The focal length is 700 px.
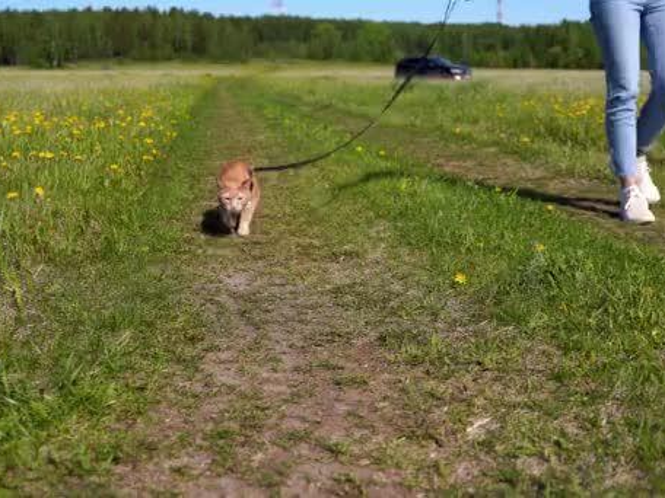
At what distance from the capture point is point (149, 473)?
1.83m

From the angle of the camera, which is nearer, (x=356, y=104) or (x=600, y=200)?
(x=600, y=200)

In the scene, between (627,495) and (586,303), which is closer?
(627,495)

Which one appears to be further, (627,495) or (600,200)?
(600,200)

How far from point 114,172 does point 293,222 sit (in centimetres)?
184

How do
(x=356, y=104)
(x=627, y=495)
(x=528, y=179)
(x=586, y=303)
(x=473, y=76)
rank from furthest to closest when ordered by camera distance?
(x=473, y=76), (x=356, y=104), (x=528, y=179), (x=586, y=303), (x=627, y=495)

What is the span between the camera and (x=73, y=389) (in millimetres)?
2195

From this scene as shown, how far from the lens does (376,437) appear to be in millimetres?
2031

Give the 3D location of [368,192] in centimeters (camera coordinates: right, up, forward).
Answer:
(29, 45, 558)

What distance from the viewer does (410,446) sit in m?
1.98

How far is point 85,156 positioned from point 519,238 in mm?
3811

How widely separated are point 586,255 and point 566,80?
21481mm

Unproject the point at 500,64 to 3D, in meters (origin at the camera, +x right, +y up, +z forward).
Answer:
(15.81, 17.32, 65.34)

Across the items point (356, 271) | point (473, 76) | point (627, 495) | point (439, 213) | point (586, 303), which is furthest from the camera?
point (473, 76)

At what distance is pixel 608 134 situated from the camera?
487 cm

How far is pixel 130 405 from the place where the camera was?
2.20 metres

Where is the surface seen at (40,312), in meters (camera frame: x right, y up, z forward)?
(-1.28, -0.28, 3.06)

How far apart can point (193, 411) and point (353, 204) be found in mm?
3369

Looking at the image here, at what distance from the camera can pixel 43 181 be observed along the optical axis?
4895 millimetres

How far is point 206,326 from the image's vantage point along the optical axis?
9.71ft

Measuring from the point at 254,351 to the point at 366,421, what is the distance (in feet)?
2.37

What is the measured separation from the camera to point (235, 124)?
13.2 m

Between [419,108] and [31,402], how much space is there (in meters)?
15.2
